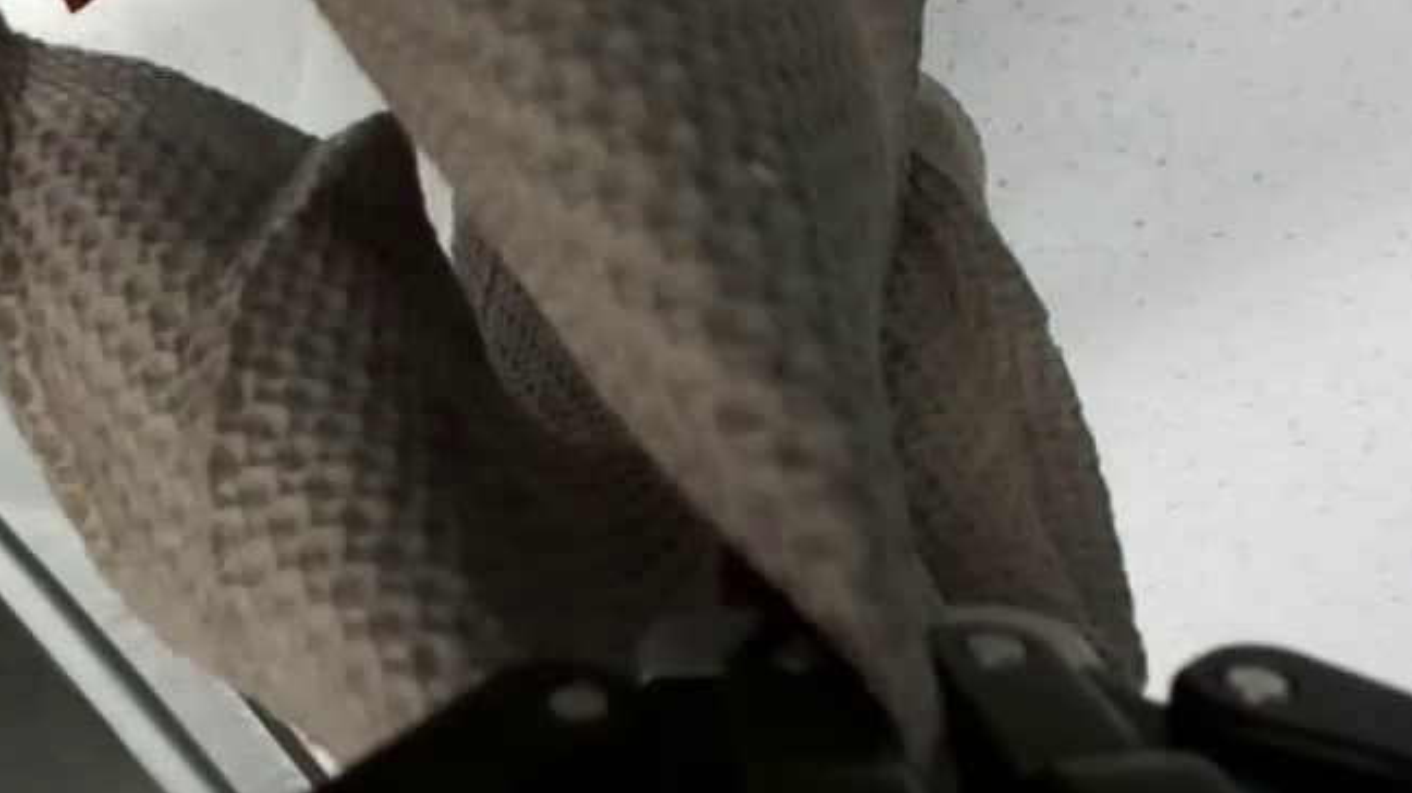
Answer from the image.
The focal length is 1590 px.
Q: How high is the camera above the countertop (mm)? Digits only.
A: 452
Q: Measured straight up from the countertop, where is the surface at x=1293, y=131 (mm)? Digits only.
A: 0
